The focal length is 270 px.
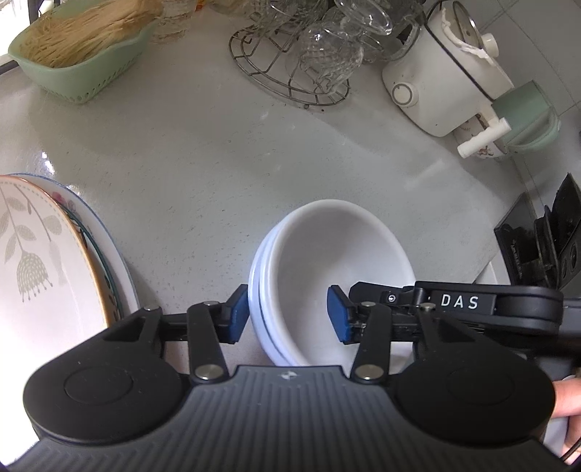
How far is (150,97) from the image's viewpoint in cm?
20.7

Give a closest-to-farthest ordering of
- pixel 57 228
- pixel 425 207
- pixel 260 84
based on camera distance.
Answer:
pixel 57 228 < pixel 260 84 < pixel 425 207

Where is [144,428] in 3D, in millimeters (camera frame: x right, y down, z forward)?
(-29, 39, 37)

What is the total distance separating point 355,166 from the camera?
0.941ft

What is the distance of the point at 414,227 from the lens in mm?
298

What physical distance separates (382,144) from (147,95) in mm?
279

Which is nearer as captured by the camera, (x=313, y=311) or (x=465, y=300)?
(x=465, y=300)

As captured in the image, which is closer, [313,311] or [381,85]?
[313,311]

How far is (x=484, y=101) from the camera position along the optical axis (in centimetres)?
30.1

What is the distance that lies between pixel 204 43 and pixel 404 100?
0.947ft

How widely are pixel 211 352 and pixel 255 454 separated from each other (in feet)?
0.121

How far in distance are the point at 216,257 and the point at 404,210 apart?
22.1 cm

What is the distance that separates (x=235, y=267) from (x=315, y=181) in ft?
0.374

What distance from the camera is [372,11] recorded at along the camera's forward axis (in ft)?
0.586

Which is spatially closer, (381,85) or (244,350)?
(244,350)

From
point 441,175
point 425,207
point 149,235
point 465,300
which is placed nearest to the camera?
point 465,300

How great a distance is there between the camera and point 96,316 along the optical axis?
0.103 meters

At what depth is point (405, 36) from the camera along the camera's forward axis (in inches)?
12.84

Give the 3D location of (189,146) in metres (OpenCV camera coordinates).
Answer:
(-0.084, -0.070, 0.210)

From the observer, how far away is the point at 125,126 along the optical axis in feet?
0.621

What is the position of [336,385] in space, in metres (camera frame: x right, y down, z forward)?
(0.011, 0.036, 0.056)

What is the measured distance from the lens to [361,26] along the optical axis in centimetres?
18.4

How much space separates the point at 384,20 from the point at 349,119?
0.143 metres
